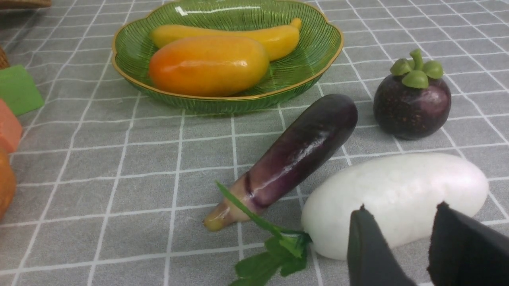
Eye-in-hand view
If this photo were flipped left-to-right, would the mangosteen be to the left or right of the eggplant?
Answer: left
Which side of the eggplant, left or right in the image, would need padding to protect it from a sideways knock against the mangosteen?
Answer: right
